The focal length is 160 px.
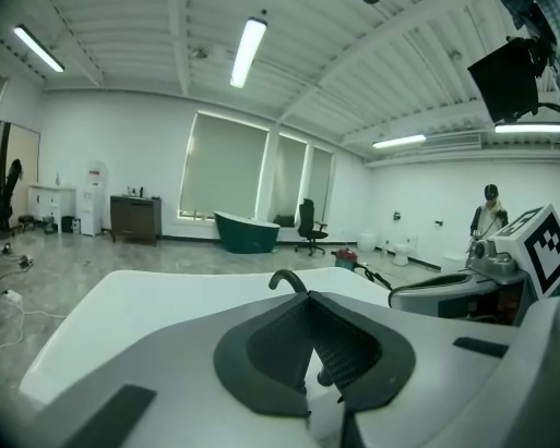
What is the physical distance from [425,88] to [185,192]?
14.630 feet

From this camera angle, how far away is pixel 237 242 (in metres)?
2.917

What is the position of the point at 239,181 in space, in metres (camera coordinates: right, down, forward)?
(-0.886, -0.909, 3.475)

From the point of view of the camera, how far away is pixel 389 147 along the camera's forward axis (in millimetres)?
3424

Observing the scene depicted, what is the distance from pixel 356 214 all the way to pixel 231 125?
13.365 ft

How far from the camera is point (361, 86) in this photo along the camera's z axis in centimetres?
176.2

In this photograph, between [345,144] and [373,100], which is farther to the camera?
[345,144]

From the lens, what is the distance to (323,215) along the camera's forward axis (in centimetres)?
426.5

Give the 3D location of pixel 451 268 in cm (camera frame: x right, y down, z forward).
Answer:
(296.2, 89.1, 197.2)

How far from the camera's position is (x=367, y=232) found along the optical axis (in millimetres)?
4472

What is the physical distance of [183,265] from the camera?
7.155 ft

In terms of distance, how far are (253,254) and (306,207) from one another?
4.978 feet

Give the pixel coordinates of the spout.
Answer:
[286,278]

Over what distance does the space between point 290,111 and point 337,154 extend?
76.53 inches

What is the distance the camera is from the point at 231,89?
2.460 m

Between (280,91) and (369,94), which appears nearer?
(369,94)

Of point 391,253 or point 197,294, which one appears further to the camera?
point 391,253

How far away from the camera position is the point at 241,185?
351.7 cm
